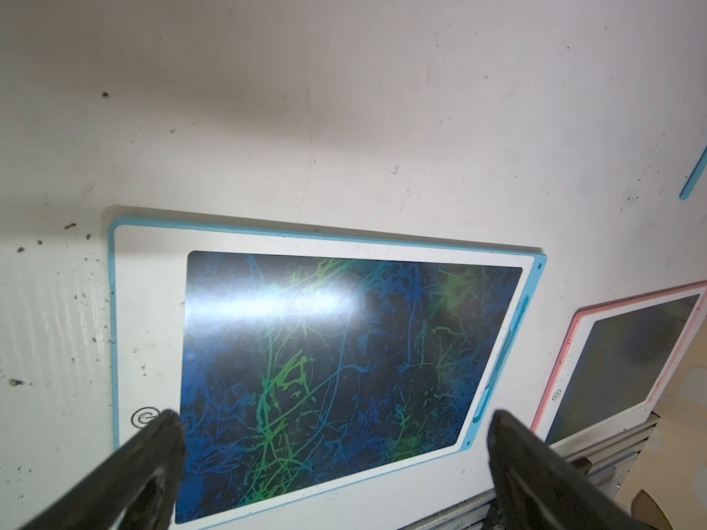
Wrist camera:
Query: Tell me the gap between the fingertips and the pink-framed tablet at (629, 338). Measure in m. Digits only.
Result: 0.44
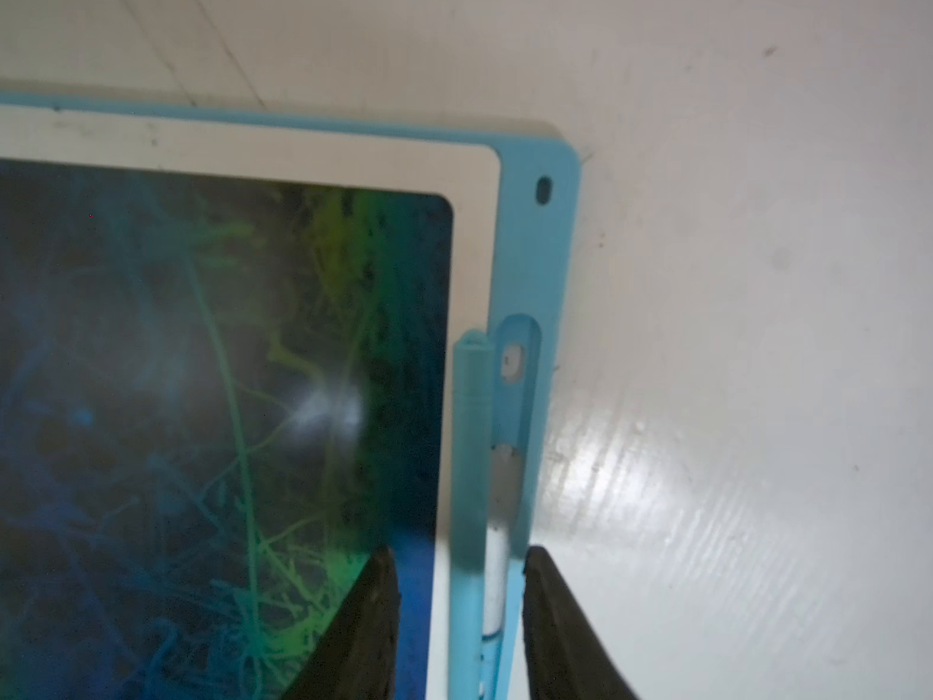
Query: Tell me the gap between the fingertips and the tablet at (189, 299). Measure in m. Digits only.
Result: 0.08
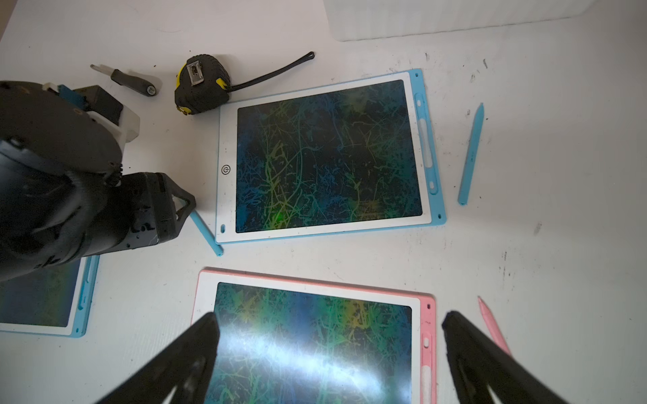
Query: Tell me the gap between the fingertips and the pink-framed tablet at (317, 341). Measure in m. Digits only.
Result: 0.18
